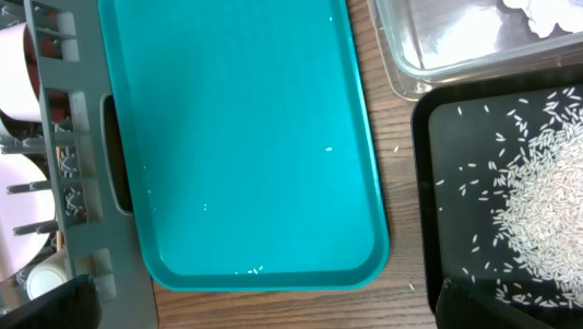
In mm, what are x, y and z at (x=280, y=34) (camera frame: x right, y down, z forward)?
(-12, -128, 350)

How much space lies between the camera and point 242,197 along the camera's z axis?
14.95 inches

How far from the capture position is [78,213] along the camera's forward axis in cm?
37.5

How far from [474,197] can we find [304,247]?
0.159 metres

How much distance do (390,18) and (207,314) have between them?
1.212ft

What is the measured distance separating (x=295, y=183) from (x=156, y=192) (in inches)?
7.40

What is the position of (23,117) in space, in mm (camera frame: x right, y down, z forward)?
(-302, -53, 377)

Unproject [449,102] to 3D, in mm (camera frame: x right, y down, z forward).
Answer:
(127, -50, 295)

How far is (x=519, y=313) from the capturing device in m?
0.075

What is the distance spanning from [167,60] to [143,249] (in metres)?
0.232

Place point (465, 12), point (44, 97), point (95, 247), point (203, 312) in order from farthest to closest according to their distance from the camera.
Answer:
point (203, 312) → point (95, 247) → point (44, 97) → point (465, 12)

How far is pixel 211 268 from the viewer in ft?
1.328

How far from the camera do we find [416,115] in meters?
0.304

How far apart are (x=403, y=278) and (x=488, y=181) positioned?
108 millimetres

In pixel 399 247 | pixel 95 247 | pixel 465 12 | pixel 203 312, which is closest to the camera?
pixel 465 12

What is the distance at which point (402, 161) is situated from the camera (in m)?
0.313

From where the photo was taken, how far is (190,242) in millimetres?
415

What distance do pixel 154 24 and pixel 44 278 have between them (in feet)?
1.030

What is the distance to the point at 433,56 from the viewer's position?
295 millimetres

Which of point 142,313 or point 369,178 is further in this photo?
point 142,313

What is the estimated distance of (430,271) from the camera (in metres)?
0.306

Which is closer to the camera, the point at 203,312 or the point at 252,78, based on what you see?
the point at 252,78

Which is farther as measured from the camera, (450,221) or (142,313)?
(142,313)
